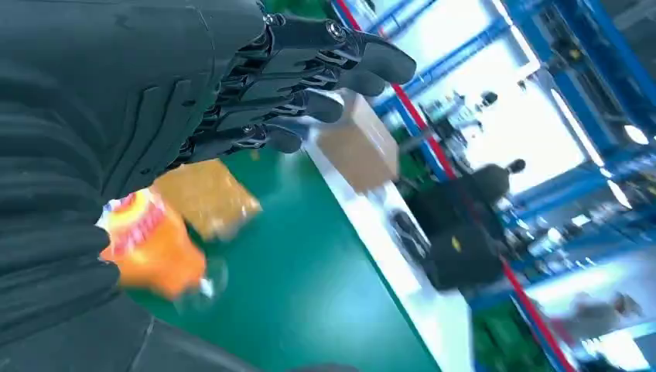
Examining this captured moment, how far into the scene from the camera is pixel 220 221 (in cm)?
40.8

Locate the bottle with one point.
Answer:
[152,244]

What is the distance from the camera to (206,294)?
13.97 inches

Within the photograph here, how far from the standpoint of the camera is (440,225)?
72.42 inches

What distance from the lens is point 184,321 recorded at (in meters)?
0.321

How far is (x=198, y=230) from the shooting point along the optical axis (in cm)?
38.5
